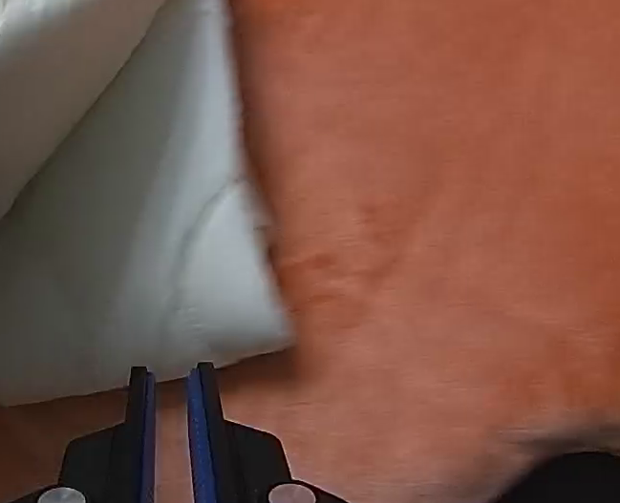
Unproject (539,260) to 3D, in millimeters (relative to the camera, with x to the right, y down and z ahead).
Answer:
(81, 3, 196)

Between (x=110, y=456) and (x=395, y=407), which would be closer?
(x=110, y=456)

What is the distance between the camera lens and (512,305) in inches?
7.51

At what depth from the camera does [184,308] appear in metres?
0.165

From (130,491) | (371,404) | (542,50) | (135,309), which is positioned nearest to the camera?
(130,491)

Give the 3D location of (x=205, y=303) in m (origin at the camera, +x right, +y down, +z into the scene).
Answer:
(-0.029, 0.015, 0.166)

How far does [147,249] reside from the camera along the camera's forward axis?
0.166 meters

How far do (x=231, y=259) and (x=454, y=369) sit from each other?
0.264 ft

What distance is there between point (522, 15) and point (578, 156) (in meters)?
0.078

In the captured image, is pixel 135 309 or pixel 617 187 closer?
pixel 135 309

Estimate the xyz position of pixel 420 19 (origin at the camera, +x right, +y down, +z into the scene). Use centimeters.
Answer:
(5.4, -10.3, 25.3)

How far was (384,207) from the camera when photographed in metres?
0.214

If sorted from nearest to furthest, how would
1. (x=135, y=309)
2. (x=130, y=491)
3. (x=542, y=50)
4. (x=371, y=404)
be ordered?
(x=130, y=491) < (x=135, y=309) < (x=371, y=404) < (x=542, y=50)

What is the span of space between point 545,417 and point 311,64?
6.72 inches

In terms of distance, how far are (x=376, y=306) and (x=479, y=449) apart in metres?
0.059

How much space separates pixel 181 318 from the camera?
16.5 centimetres

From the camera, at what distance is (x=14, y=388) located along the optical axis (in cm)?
17.8

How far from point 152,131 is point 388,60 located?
117 mm

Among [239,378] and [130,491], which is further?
[239,378]

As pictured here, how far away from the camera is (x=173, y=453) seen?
189 millimetres

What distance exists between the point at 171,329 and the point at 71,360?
3.7 centimetres

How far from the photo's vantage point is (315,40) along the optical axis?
0.257m

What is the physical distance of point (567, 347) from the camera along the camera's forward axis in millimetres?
182
